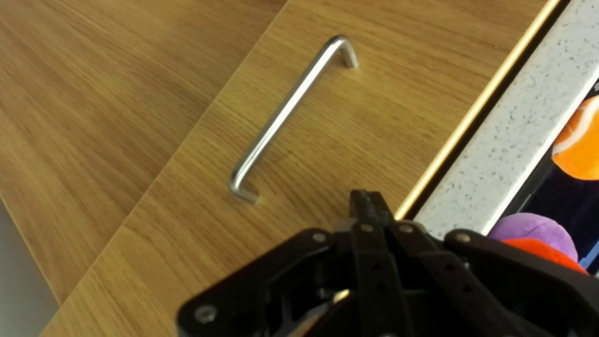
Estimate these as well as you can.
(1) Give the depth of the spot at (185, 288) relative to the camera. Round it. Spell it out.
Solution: twenty-one centimetres
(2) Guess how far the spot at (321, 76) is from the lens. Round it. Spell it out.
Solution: twenty-two centimetres
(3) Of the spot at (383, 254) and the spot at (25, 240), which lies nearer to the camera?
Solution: the spot at (383, 254)
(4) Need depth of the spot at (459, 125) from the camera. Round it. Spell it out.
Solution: eighteen centimetres
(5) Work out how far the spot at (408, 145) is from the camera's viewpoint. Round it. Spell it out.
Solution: eighteen centimetres
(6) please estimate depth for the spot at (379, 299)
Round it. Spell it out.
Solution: eight centimetres
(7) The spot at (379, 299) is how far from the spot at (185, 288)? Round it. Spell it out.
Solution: sixteen centimetres
